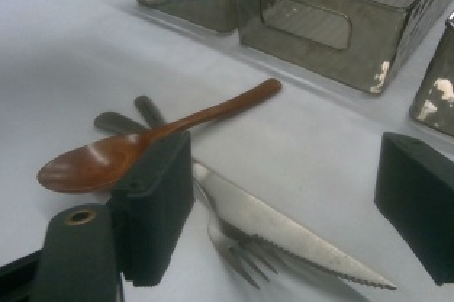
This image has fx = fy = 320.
Where along the depth axis is the wooden spoon at [84, 170], counting from the camera?

0.181 meters

The wooden spoon at [84, 170] is how far from the knife at [240, 208]?

0.092 meters

How much does the knife at [240, 208] measure along its longest side?

0.103 meters

Looking at the picture, what's the actual width of the knife at [240, 208]?

0.016 meters

